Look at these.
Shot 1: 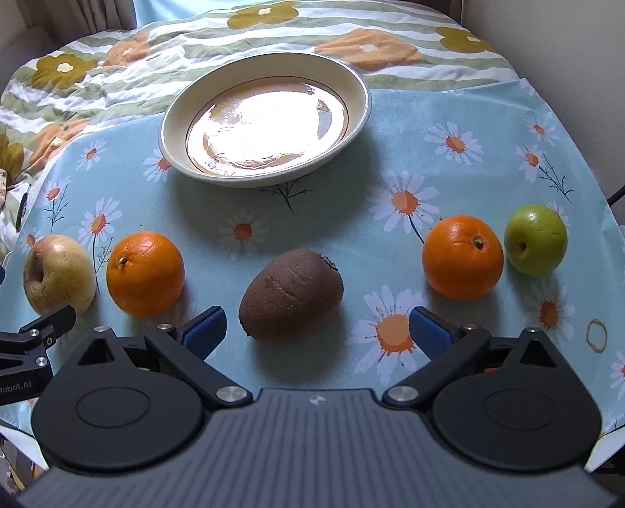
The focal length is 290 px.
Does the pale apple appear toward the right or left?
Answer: Right.
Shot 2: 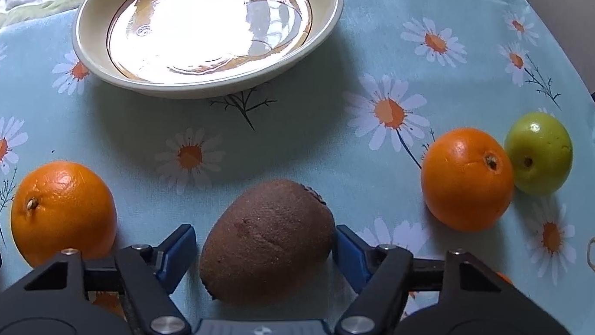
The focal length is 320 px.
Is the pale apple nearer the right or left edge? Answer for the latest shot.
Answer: Right.
